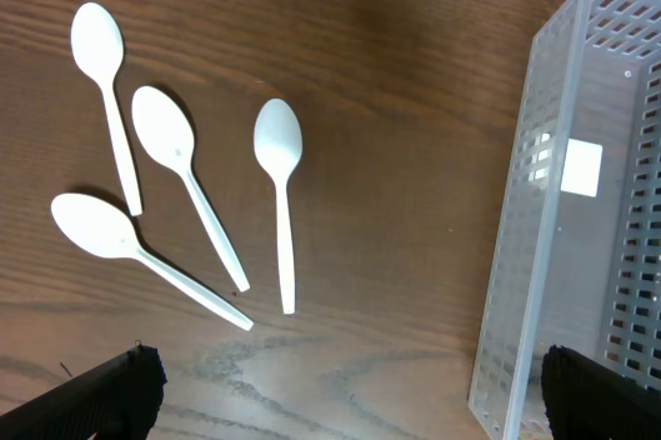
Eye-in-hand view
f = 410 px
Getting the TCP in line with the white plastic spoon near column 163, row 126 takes 140 mm left and 5 mm up.
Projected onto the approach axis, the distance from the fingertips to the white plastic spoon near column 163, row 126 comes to 238 mm.
